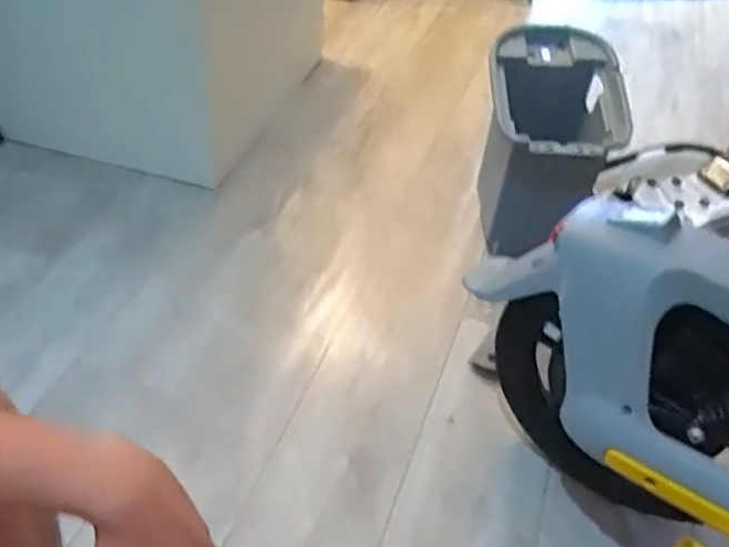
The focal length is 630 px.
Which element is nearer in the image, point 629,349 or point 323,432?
point 629,349

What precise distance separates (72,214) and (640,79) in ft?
4.747

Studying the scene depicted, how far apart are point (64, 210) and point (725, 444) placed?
3.827 feet

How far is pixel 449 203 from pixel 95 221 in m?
0.748

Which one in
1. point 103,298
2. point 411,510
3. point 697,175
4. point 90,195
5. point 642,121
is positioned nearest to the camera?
point 411,510

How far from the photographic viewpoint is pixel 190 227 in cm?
125.0

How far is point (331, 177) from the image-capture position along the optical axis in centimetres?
139.8

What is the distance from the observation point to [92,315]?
108.2 cm

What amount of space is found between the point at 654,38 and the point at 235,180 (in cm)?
122.9

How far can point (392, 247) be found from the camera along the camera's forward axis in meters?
1.279

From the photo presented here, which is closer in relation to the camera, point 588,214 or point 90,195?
point 588,214

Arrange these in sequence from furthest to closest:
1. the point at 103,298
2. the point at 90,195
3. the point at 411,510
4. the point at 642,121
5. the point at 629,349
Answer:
the point at 642,121
the point at 90,195
the point at 103,298
the point at 411,510
the point at 629,349

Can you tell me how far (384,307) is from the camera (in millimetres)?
1168

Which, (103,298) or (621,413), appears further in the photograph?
(103,298)

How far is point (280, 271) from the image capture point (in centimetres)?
120.2

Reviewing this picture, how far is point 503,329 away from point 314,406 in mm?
317

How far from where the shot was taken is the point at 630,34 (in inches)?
69.14

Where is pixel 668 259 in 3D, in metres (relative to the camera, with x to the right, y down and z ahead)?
(0.323, -0.014, 0.708)

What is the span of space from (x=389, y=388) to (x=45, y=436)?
727 millimetres

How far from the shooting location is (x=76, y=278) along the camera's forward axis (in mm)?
1144

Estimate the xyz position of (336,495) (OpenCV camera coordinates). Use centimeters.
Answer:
(-4.2, 32.6, 91.5)

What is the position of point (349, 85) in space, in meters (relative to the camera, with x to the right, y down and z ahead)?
(-0.045, -0.497, 1.670)

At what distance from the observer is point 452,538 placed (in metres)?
0.892
